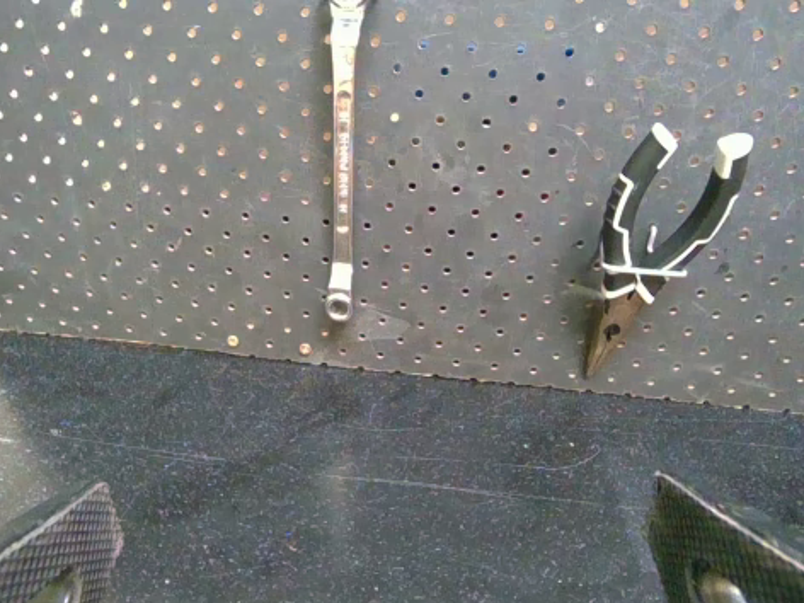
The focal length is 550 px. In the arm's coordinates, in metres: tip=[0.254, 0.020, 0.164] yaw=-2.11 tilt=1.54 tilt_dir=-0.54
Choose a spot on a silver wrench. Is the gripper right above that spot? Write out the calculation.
Silver wrench: at (341, 162)
Going straight down, the gripper lands: below the picture
Offset right in the picture ≈ -0.033 m
Offset up in the picture ≈ 0.253 m
Picture right, in the arm's axes = (cos(yaw), sin(yaw)) = (cos(-2.11), sin(-2.11)) = (-0.513, -0.858)
Picture up, in the arm's axes = (-sin(yaw), cos(yaw)) = (0.858, -0.513)
Move = offset right * picture right + offset up * picture up = -0.033 * (-0.513, -0.858) + 0.253 * (0.858, -0.513) = (0.234, -0.101) m
New position = tip + move = (0.254, 0.020) + (0.234, -0.101) = (0.488, -0.081) m
Distance to move = sqrt(0.234^2 + (-0.101)^2) = 0.255 m
Lined up (within 0.02 m)? 0.255 >= 0.02, so no
